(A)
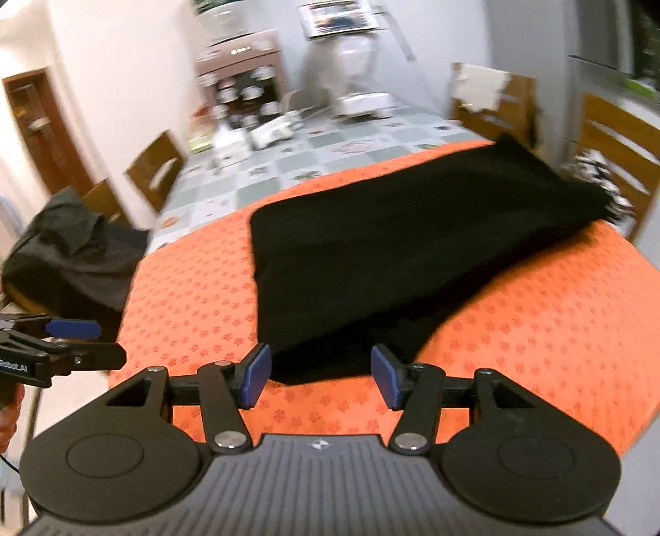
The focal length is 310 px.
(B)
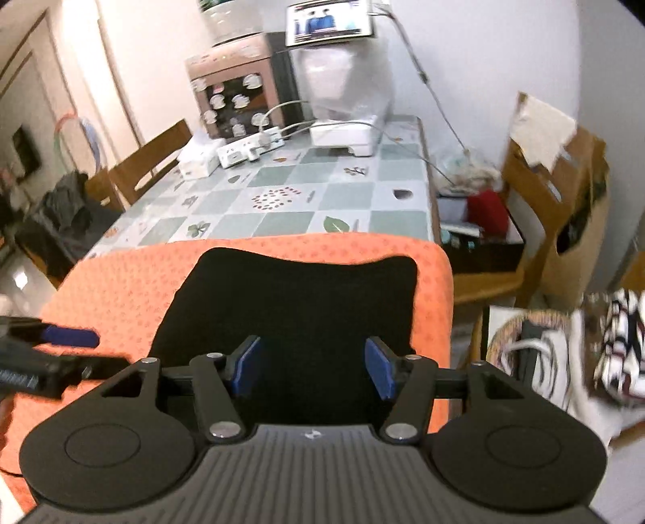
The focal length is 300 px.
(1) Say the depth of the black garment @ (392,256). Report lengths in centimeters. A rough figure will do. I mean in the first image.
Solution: 34
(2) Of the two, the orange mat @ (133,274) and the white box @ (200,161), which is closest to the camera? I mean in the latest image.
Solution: orange mat
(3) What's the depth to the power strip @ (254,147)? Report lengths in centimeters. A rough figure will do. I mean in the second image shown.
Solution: 74
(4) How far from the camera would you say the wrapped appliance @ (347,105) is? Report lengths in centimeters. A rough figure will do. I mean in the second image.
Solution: 61
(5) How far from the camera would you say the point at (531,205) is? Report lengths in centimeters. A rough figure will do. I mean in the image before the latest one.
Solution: 34
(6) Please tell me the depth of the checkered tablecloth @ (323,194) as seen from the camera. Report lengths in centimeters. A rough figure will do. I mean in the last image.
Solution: 57
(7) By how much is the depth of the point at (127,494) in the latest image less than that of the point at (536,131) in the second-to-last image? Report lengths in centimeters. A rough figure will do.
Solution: 77
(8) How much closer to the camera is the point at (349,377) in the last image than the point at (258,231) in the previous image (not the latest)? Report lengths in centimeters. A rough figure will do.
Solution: 18
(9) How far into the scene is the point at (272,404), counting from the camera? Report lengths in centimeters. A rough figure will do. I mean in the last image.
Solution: 24
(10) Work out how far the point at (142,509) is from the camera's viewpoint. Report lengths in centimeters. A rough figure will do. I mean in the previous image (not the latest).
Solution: 3
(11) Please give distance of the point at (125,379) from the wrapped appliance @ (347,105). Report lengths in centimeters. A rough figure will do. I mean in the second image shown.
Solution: 69
